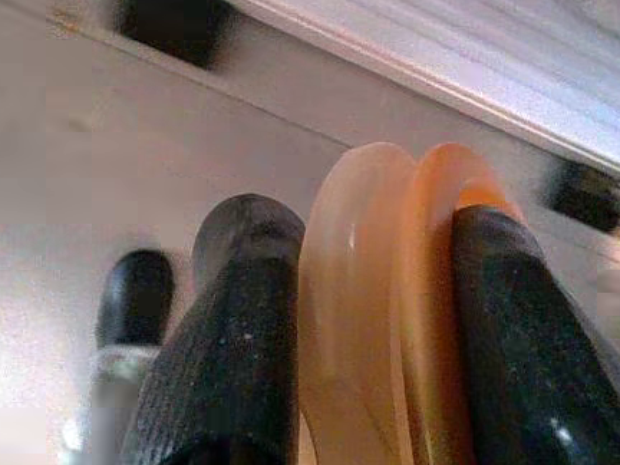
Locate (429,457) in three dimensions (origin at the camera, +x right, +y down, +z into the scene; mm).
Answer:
(13, 24, 64)

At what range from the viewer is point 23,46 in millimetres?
573

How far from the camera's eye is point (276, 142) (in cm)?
62.9

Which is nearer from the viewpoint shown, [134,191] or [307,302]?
[307,302]

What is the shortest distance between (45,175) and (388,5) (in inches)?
15.05

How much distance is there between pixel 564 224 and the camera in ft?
2.344

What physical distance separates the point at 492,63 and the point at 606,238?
0.258 m

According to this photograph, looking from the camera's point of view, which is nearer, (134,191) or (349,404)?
(349,404)

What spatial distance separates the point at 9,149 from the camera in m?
0.586

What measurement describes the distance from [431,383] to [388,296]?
0.044ft

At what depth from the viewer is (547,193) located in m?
0.697

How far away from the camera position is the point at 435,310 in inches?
2.83

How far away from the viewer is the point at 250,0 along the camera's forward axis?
537 mm

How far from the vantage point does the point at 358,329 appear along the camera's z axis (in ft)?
0.248

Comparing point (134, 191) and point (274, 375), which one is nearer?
point (274, 375)

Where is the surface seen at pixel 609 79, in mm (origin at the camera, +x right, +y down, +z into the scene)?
(330, -168, 624)

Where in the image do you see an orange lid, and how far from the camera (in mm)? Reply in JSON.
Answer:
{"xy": [399, 330], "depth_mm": 72}
